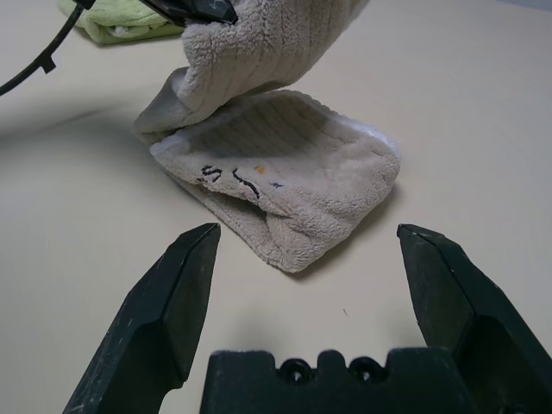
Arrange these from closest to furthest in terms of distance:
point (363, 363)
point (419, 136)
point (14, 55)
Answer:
point (363, 363), point (419, 136), point (14, 55)

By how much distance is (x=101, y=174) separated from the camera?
23.2 centimetres

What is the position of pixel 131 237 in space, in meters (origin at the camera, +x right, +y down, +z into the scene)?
(-0.079, 0.017, 0.192)

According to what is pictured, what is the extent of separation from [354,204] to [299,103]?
94mm

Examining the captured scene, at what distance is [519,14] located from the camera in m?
0.682

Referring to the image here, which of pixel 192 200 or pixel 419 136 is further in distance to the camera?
pixel 419 136

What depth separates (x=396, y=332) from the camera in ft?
0.511

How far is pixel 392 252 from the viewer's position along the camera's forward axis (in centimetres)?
19.1

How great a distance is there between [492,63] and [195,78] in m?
0.442

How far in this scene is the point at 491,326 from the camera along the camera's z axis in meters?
0.073

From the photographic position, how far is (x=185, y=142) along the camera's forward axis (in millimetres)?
214

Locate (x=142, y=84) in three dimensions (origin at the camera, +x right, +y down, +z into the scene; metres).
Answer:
(-0.130, -0.126, 0.342)

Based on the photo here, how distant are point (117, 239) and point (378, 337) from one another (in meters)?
0.146

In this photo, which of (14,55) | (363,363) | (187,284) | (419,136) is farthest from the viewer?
(14,55)

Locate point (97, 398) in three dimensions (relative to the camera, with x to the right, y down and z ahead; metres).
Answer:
(-0.031, 0.034, 0.060)

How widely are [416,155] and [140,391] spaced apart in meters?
0.253

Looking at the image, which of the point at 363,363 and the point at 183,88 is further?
the point at 183,88

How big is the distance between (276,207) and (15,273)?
137 millimetres

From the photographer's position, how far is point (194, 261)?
0.097m

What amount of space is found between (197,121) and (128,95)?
146mm

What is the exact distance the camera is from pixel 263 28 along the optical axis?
0.571 feet

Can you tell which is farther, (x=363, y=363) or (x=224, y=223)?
(x=224, y=223)

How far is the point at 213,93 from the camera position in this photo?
0.630 ft
